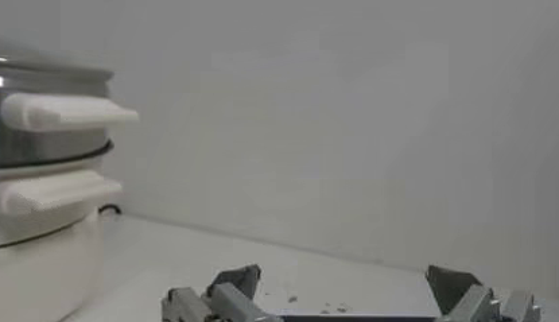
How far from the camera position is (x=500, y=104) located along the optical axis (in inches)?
20.76

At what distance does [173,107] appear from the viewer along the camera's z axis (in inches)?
26.39

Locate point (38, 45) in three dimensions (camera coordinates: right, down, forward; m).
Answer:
(-0.375, -0.181, 0.733)

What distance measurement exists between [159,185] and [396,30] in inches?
16.28

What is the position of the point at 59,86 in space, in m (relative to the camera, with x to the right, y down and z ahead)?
(-0.165, -0.056, 0.351)

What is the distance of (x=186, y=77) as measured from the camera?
659 mm

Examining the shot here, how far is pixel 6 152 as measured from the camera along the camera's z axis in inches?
12.59

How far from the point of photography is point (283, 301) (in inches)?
18.86

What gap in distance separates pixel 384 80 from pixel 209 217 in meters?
0.326

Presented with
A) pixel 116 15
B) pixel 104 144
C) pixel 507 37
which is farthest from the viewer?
pixel 116 15

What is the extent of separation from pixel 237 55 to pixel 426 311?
416 millimetres

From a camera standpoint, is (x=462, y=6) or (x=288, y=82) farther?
(x=288, y=82)

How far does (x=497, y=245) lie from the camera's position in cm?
55.1

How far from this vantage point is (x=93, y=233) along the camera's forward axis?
0.435 meters

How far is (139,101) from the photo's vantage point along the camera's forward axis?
68.7 centimetres

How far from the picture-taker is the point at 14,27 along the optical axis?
745 millimetres

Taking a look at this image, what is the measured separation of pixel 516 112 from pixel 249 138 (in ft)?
1.169

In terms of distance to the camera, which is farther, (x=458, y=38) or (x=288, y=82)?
(x=288, y=82)

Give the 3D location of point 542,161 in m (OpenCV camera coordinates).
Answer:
(0.329, 0.000, 0.521)

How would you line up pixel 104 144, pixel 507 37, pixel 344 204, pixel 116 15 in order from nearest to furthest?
pixel 104 144 < pixel 507 37 < pixel 344 204 < pixel 116 15

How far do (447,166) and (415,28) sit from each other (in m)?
0.181

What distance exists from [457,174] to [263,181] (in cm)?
26.8
